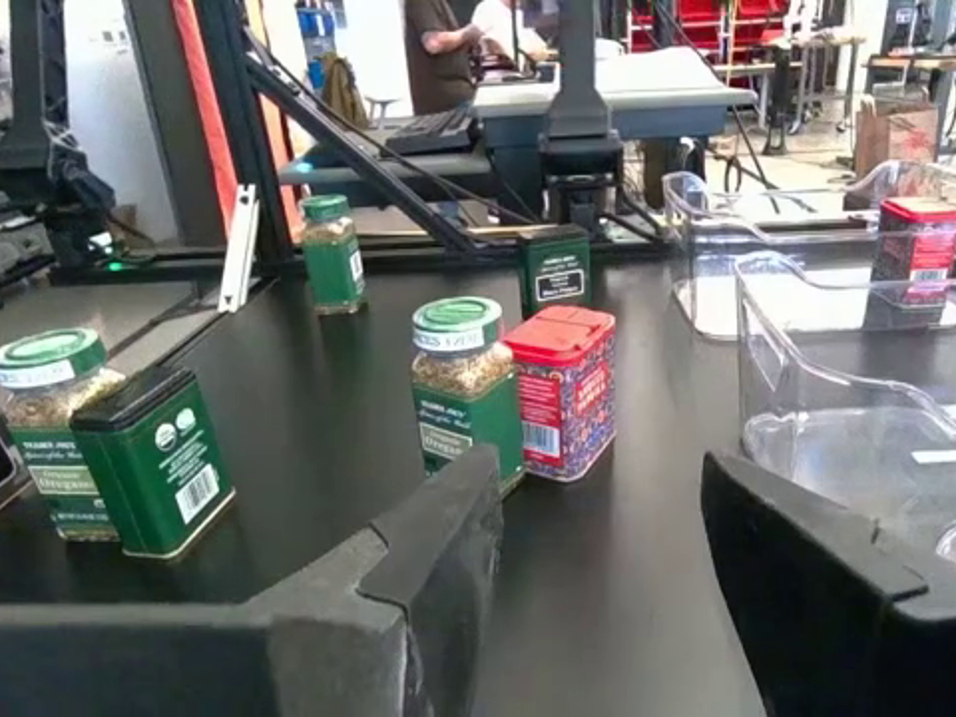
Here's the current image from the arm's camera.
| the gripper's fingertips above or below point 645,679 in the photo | above |
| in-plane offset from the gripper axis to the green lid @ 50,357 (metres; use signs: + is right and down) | [-0.251, 0.050] |
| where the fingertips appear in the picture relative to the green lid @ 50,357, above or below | below |
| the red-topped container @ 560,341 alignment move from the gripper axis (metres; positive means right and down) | [-0.001, 0.057] |
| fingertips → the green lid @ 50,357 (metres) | 0.322 |
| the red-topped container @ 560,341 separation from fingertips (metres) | 0.248 |
